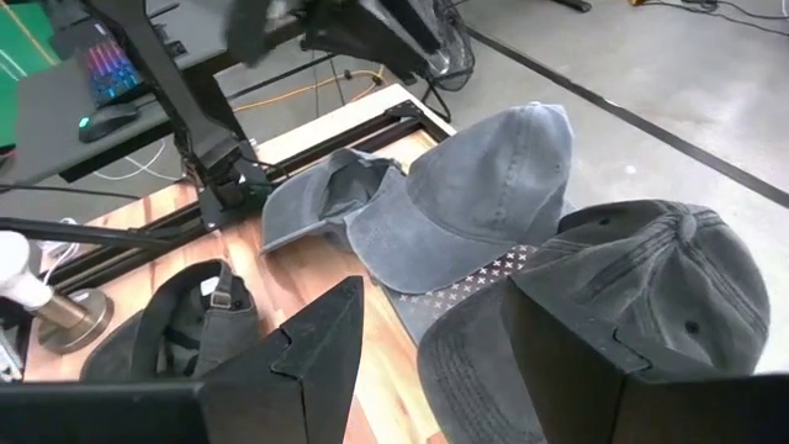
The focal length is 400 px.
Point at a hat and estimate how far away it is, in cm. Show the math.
Pixel: (475, 204)
Edges: (356, 252), (570, 155)
Apparent size = sqrt((570 - 356)**2 + (252 - 155)**2) = 235 px
True size ~ 21.1 cm
Distance = focal length * true size / apparent size = 400 * 21.1 / 235 = 35.9 cm
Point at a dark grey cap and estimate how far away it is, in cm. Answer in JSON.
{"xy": [329, 190], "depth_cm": 68.1}
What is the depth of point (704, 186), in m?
1.614
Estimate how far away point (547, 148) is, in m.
0.341
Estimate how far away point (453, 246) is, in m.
0.375
